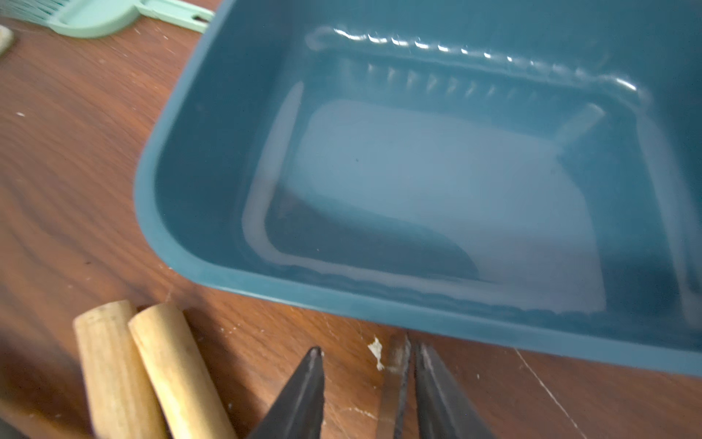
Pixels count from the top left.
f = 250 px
I need to know which of point x=443, y=94 and point x=149, y=146 is farther from the camera. Tell me briefly.

Point x=443, y=94, I'd say.

Point x=338, y=341 nearer to the lens than point x=303, y=75?

Yes.

Compute the depth of point x=541, y=165 in camera coordinates. Answer in metres. Tell me briefly.

Approximately 0.194 m.

Guess how far point x=227, y=311 is from the lens. Answer in metres. Tell me briefly.

Roughly 0.156 m.

